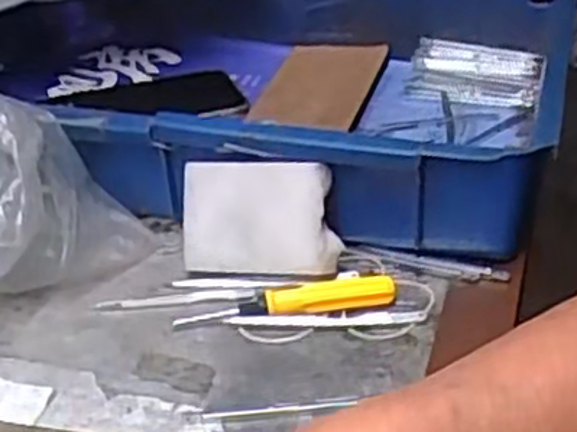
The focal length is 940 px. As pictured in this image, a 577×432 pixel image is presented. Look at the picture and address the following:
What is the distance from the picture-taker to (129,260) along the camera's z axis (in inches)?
21.73

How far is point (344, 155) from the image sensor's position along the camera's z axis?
498mm

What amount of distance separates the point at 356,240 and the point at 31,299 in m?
0.18

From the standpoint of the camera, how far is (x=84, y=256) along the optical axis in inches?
21.42

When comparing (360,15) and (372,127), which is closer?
(372,127)

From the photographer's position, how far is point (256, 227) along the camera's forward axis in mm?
512

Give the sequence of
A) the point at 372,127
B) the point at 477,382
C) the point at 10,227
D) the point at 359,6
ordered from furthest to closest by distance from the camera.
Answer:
the point at 359,6, the point at 372,127, the point at 10,227, the point at 477,382

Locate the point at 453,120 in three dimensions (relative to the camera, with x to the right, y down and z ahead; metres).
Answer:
(0.116, -0.067, 0.651)

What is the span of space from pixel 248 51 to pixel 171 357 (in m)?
0.37

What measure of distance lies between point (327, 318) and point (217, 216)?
0.09 m

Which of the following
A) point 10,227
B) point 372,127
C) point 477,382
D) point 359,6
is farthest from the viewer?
point 359,6

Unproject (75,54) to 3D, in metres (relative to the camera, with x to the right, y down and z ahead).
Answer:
(-0.174, -0.134, 0.802)

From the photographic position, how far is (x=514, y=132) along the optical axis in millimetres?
639

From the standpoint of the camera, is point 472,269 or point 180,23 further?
point 180,23

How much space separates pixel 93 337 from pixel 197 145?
0.12 meters

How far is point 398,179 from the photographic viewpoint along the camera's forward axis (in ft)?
1.63

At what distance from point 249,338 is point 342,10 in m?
0.34

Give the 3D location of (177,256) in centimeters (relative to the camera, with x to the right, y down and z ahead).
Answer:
(-6.5, 2.4, 55.9)

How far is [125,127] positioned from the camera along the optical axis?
53.1 centimetres

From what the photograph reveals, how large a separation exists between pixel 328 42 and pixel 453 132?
16.0 centimetres

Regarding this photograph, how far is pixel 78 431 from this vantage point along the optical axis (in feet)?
1.42

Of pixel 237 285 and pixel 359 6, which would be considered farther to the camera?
pixel 359 6

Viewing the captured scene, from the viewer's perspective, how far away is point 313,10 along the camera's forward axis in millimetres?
737
